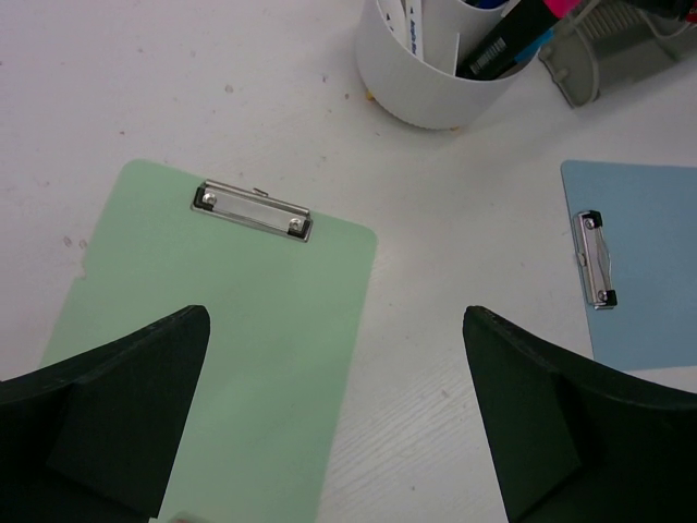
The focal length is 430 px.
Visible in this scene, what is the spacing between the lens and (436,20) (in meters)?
0.33

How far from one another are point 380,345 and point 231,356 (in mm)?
120

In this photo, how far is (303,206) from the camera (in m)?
0.37

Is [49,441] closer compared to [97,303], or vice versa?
[49,441]

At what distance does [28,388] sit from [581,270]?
442 mm

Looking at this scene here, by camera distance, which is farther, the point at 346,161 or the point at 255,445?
the point at 346,161

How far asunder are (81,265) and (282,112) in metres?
0.21

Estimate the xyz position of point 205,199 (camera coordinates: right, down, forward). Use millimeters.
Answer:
(-119, -55, 347)

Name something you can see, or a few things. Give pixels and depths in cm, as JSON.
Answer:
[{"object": "green clipboard", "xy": [219, 328], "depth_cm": 33.1}]

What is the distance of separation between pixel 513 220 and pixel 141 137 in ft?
1.13

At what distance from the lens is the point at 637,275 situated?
0.43 m

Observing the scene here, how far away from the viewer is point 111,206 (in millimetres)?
334

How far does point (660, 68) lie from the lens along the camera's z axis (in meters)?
0.49

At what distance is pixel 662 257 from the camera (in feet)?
1.44

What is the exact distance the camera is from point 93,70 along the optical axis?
0.36 meters

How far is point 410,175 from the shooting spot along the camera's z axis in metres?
0.40

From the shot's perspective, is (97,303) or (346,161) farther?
(346,161)

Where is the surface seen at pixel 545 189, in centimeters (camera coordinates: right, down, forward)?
(19.6, -7.9, 42.8)
